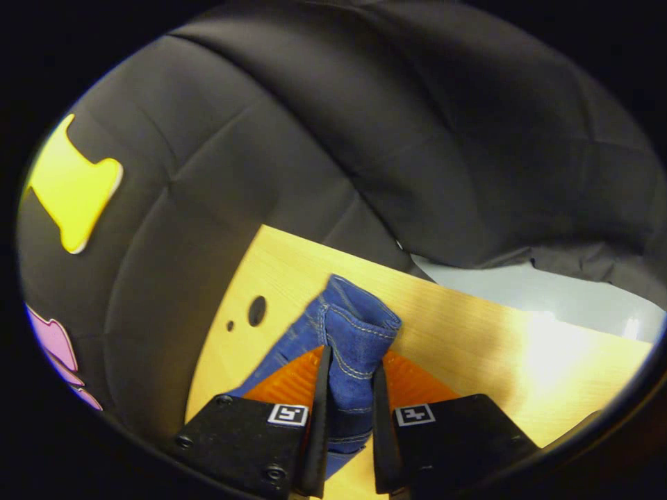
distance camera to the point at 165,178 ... 299 mm
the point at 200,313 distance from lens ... 418 mm
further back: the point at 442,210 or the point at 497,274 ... the point at 497,274
